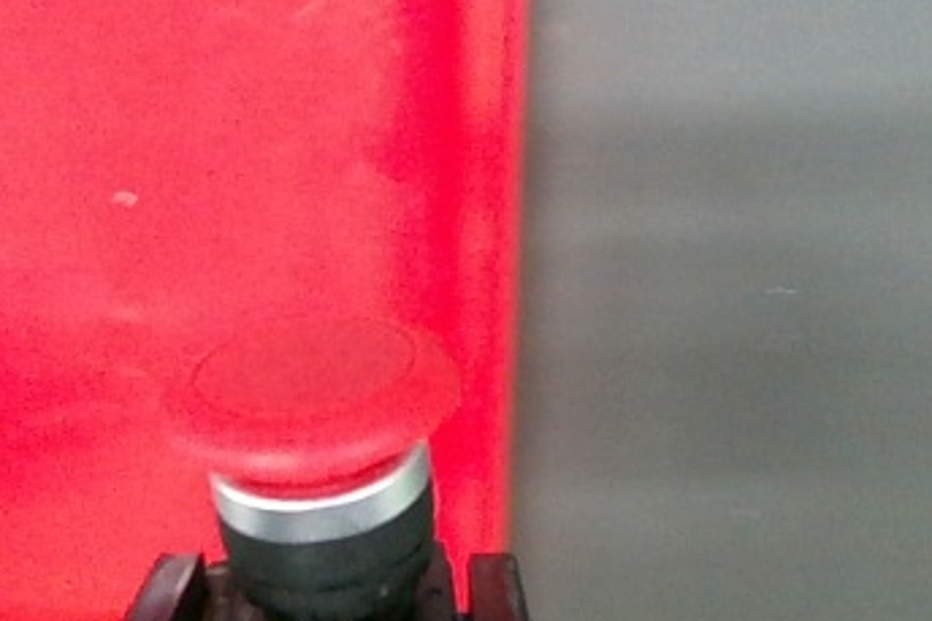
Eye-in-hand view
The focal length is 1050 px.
How far does the red tray lie from the point of view of this shot (centimetres)? Tell me briefly. Answer: About 34.1 cm from the camera.
Quick check: width of the red-capped button (centimetres)? Answer in a sentence. Answer: I'd put it at 3.8 cm.
Estimate how far from the lens the red-capped button is. I need it in centimetres. Answer in a sentence. Answer: It's roughly 14.0 cm from the lens.
